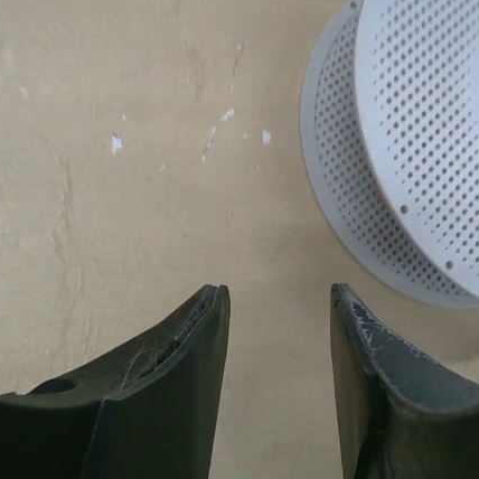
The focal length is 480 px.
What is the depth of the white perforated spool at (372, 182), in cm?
25.9
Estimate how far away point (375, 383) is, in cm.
7.4
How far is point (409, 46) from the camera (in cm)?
19.8
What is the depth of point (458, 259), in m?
0.196
